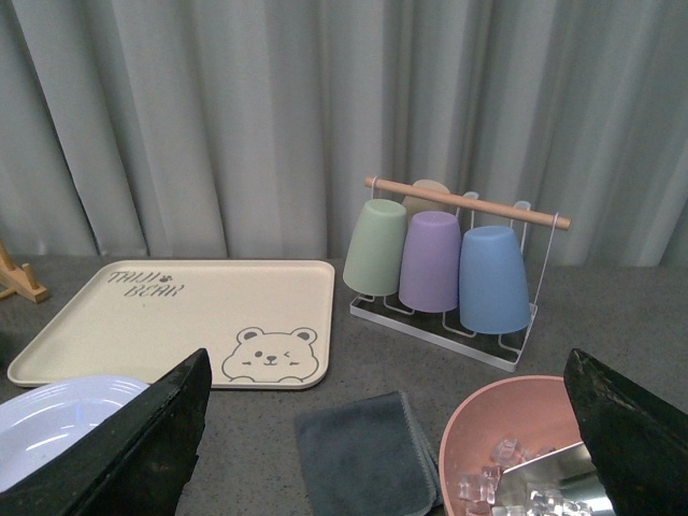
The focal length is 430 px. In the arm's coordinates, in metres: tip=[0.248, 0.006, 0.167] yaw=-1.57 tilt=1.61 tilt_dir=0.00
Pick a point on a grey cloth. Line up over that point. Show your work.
Grey cloth: pixel (367, 452)
Spot straight below the gripper: below the image
Error right in the image ~ 0.005 m
Error up in the image ~ 0.199 m
Image right, in the arm's axes = (cos(yaw), sin(yaw)) = (cos(-1.57), sin(-1.57)) = (0.001, -1.000)
Image up, in the arm's axes = (-sin(yaw), cos(yaw)) = (1.000, 0.001)
Move = error right * image right + error up * image up = 0.005 * (0.001, -1.000) + 0.199 * (1.000, 0.001) = (0.199, -0.005) m
Goal = tip + move = (0.248, 0.006) + (0.199, -0.005) = (0.447, 0.001) m
Distance to move = sqrt(0.199**2 + (-0.005)**2) = 0.199 m
Lined up before moving (within 0.02 m)? 0.199 >= 0.02, so no
